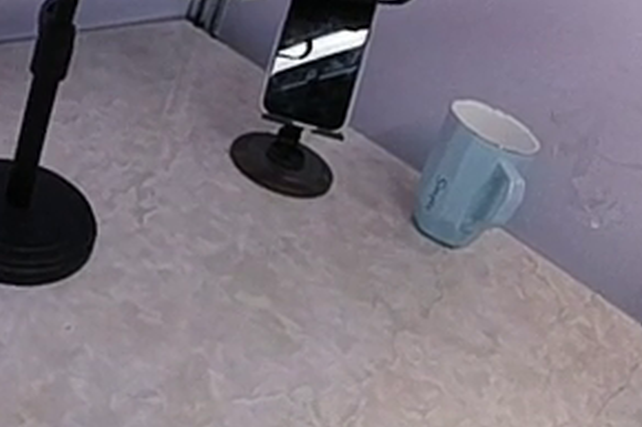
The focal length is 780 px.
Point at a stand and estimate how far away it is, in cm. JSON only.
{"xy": [275, 160], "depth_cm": 68.7}
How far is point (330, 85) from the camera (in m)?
0.63
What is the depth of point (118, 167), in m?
0.61
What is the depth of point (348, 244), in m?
0.62
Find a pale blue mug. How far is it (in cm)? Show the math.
Location: (472, 178)
Endpoints: (446, 245), (503, 113)
Apparent span = sqrt((503 - 446)^2 + (245 - 113)^2) = 144 px
Real span ≈ 12.7 cm
Depth = focal length * real span / apparent span = 780 * 12.7 / 144 = 68.8 cm
